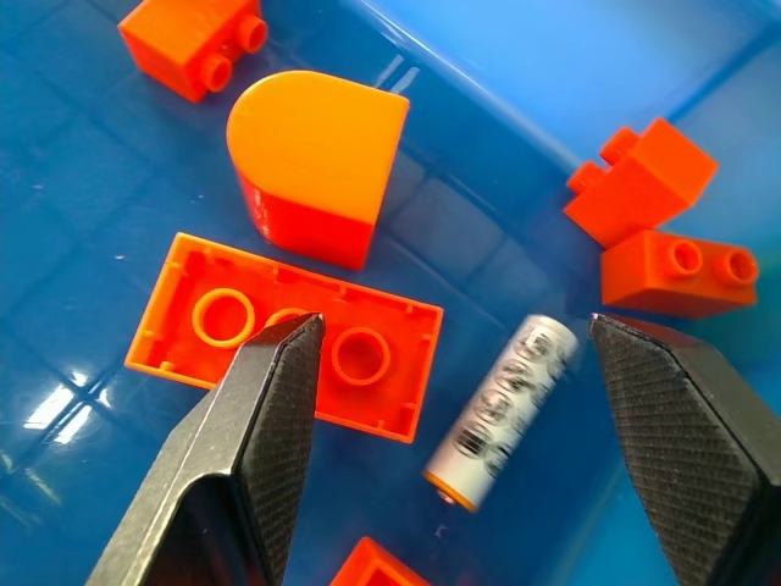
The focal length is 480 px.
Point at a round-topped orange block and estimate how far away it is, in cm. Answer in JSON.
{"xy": [319, 162], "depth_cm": 10.9}
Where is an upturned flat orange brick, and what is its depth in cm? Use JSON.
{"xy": [271, 288], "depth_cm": 11.8}
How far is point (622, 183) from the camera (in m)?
0.13
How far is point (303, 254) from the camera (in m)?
0.14
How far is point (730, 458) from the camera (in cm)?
6.1
